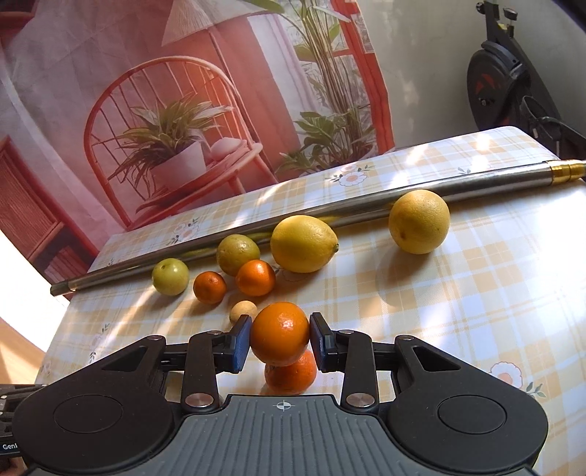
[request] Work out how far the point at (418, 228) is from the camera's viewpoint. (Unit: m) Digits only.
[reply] 0.199
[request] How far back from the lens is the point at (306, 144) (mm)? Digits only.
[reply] 761
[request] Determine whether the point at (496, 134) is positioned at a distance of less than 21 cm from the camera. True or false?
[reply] False
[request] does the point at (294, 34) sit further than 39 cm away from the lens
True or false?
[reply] True
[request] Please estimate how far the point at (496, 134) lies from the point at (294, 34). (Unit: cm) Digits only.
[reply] 56.5
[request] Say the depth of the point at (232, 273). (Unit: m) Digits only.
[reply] 0.281
